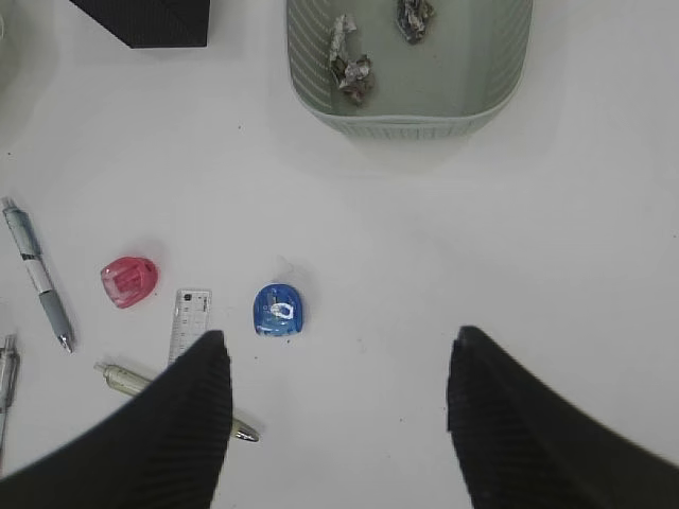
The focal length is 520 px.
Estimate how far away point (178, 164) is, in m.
0.44
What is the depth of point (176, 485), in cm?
8.4
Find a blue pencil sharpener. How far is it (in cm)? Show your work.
Position in the image: (277, 312)
Edges: (278, 284), (278, 335)
Span in the image = 335 - 284 = 51 px
True span ≈ 3.9 cm
Distance = focal length × true span / span in the image = 520 × 3.9 / 51 = 39.8 cm
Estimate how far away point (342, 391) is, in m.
0.41
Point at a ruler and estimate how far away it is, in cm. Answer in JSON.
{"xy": [192, 304], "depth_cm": 43.0}
